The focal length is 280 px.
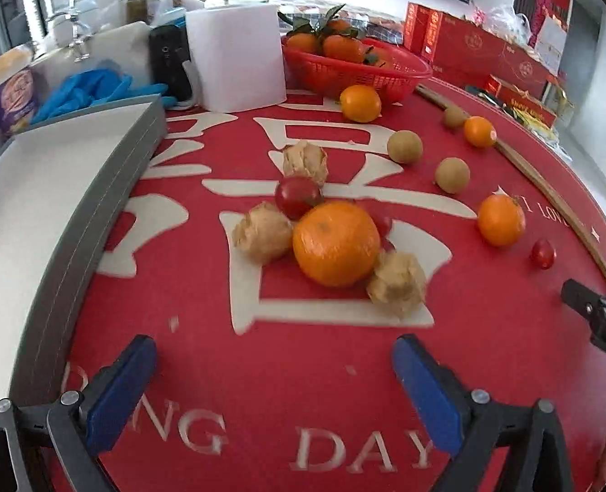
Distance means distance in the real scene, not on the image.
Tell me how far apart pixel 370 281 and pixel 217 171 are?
0.118 metres

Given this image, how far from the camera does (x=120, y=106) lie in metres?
0.173

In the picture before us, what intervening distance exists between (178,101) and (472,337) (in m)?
0.301

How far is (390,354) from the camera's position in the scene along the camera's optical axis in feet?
0.369

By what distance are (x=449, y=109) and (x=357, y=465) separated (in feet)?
0.991

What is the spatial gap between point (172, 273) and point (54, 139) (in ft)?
0.737

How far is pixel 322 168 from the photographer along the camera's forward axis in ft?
0.499

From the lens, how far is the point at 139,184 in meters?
0.163

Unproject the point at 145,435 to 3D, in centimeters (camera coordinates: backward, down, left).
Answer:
(-8.0, 7.7, 6.2)

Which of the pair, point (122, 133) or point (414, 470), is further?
point (122, 133)

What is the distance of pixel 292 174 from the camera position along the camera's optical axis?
152 millimetres

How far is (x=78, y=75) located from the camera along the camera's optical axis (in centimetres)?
17.0

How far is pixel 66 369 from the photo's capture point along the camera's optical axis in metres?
0.088

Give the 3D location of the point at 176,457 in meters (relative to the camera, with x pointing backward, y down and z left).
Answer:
(-0.078, 0.083, 0.047)

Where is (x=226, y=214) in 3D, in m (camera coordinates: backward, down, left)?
(-0.151, -0.018, 0.043)

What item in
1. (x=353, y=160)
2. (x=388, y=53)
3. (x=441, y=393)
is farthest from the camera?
(x=388, y=53)

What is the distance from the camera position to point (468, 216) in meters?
0.171

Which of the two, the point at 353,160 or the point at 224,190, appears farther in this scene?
the point at 353,160

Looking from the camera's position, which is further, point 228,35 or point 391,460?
point 228,35

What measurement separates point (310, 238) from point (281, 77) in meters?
0.186

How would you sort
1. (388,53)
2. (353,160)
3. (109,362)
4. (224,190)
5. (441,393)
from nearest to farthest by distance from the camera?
(441,393) < (109,362) < (224,190) < (353,160) < (388,53)

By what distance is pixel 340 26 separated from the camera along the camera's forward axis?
0.218 metres

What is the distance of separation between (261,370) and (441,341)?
85 mm
